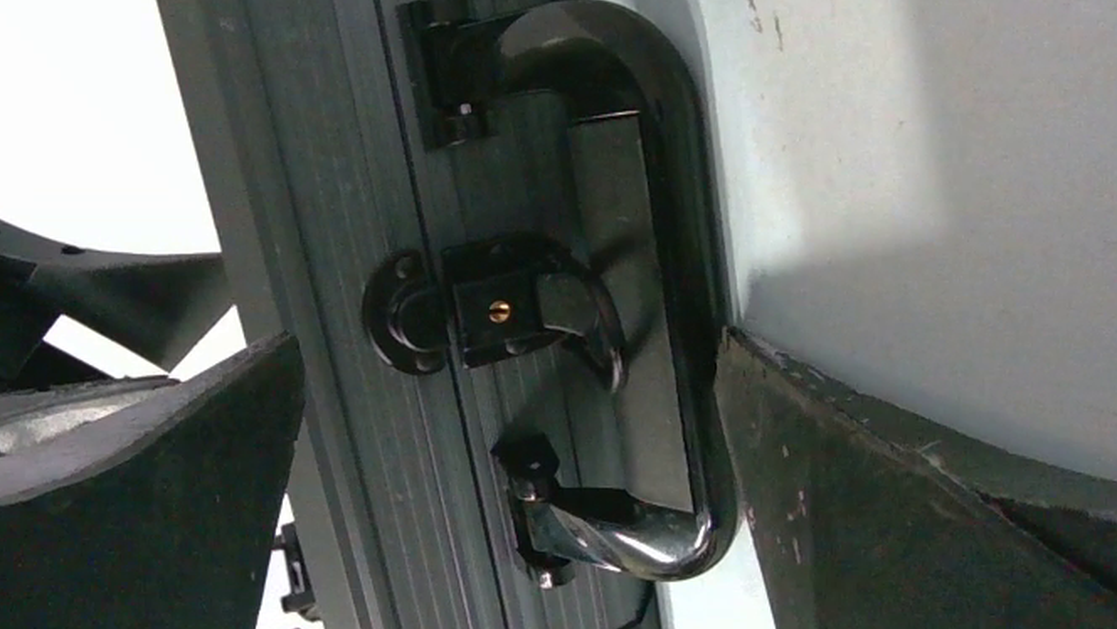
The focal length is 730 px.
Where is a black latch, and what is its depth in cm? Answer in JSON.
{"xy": [522, 298], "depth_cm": 18.6}
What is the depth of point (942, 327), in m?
0.100
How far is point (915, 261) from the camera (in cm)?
10.2
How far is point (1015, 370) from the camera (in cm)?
9.1
